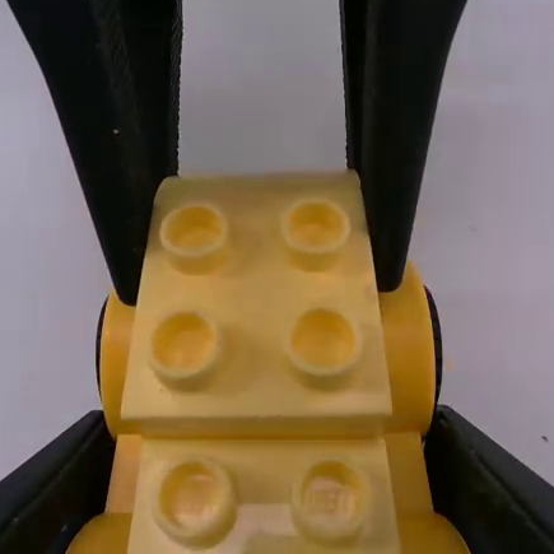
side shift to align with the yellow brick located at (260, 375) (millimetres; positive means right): -1
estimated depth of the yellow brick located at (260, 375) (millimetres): 62
